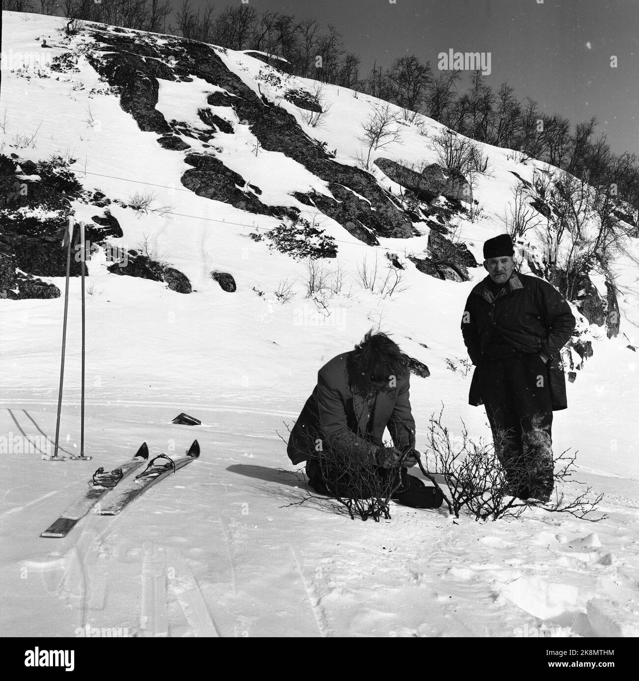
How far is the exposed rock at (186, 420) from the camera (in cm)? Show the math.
Edge pixels: (171, 420), (201, 424)
Physical span ≈ 37.7 cm
Span in the image = √((201 − 171)² + (424 − 420)²) = 30 px
Focal length ≈ 610 px
Depth = focal length × physical span / span in the image = 610 × 37.7 / 30 = 766.6 cm
